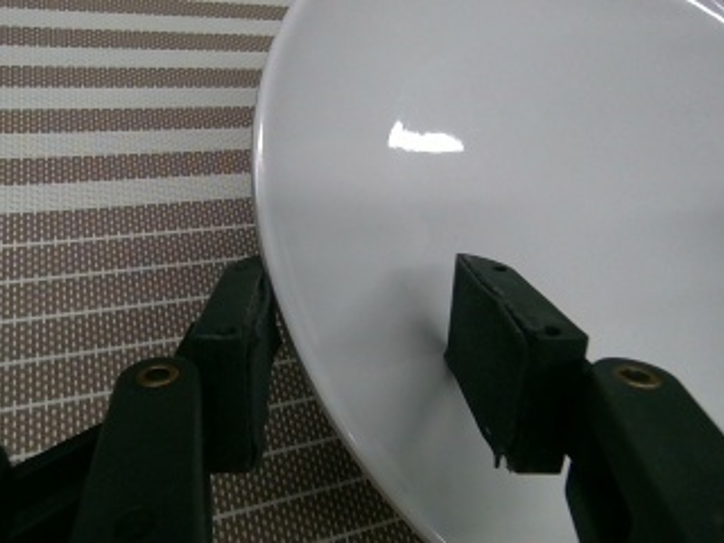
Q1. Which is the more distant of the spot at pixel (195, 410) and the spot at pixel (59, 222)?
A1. the spot at pixel (59, 222)

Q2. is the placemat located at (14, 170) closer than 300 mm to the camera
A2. yes

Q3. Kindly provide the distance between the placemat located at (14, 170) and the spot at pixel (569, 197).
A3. 176 mm

